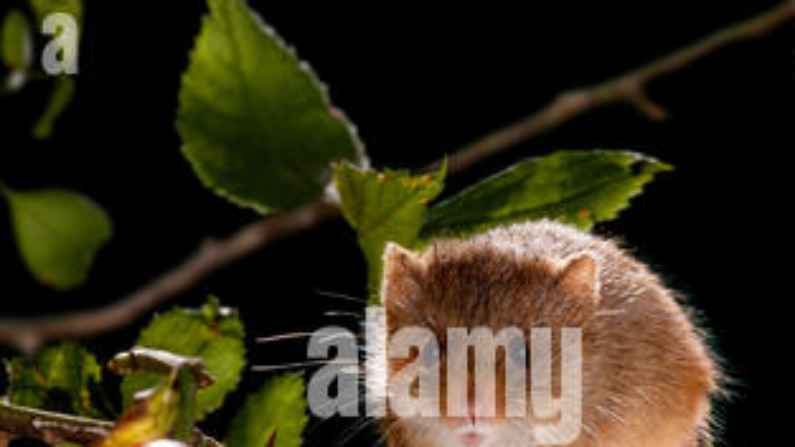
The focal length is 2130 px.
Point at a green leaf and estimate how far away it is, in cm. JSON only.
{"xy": [547, 191], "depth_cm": 22.8}
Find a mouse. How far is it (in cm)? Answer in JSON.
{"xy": [580, 364], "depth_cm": 25.6}
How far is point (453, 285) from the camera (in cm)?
25.0
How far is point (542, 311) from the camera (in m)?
0.250
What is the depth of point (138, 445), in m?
0.181
